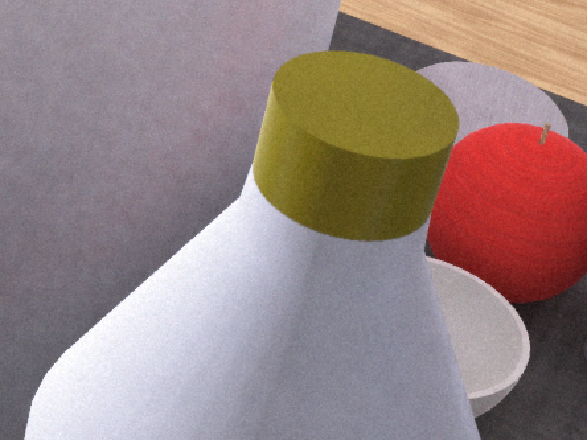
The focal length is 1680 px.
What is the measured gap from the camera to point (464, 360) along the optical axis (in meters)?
0.703

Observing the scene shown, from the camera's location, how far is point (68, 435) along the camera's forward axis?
0.942 feet

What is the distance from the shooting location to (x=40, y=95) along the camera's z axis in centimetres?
49.6

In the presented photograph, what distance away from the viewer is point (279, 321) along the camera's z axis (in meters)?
0.266

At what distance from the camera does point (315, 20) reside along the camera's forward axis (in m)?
0.717

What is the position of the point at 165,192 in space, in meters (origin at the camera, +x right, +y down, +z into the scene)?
(-0.048, -0.011, 0.636)

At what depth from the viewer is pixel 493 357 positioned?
0.694 m

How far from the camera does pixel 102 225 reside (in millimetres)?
589

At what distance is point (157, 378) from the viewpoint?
0.275m

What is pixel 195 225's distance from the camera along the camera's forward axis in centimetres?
68.7
